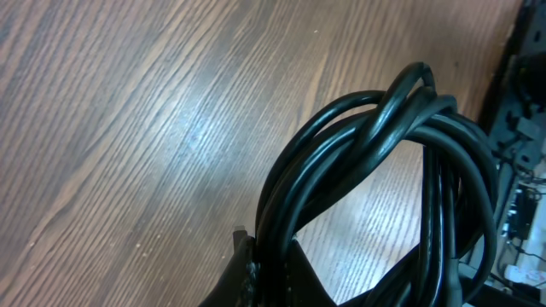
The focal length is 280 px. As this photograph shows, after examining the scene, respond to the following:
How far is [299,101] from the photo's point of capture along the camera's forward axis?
29.9 centimetres

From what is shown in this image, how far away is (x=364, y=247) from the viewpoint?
0.978ft

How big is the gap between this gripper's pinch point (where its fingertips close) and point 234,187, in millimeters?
187

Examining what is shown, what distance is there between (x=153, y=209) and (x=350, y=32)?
284 millimetres

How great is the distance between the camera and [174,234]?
26.5 cm

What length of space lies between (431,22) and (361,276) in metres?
0.313

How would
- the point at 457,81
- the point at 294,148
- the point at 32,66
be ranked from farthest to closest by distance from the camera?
the point at 457,81 > the point at 32,66 > the point at 294,148

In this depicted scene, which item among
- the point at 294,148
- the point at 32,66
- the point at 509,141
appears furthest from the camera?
the point at 509,141

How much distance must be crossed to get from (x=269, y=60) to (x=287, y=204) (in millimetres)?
248

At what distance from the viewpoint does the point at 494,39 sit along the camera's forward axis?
354 millimetres

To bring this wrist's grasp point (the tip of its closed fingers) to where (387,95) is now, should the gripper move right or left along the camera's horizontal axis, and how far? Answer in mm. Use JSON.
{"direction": "right", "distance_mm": 33}

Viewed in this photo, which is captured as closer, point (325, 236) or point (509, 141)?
point (325, 236)

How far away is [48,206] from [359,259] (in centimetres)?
30.6

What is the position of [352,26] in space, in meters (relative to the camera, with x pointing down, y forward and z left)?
(-0.147, 0.319, -0.091)

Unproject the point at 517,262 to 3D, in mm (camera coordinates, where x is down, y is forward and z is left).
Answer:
(127, 321, -285)

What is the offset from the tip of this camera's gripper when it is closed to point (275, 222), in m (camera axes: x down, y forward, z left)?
(-0.014, -0.016, -0.001)

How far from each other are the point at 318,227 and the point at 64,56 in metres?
0.301

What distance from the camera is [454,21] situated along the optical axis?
34.5 centimetres

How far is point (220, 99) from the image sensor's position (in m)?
0.284

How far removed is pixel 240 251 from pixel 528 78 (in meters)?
0.380

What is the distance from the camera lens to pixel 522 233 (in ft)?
1.057

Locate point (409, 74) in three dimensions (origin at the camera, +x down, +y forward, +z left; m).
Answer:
(-0.023, 0.080, -0.039)

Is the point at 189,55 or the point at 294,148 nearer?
the point at 294,148

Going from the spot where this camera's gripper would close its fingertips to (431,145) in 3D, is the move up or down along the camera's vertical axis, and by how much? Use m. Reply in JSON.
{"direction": "up", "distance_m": 0.036}

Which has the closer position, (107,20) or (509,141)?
(107,20)

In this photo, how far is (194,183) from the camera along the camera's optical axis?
0.272m

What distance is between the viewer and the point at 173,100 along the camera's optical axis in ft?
0.905
